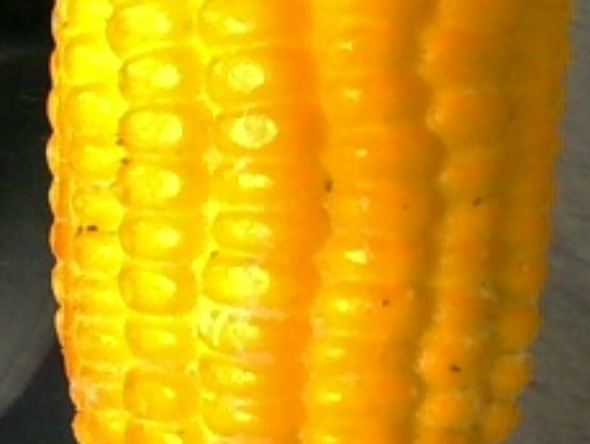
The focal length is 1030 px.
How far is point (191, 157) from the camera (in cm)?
8.5
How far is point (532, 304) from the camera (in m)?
0.092
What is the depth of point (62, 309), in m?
0.100
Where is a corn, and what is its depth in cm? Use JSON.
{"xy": [311, 24], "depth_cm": 8.1}
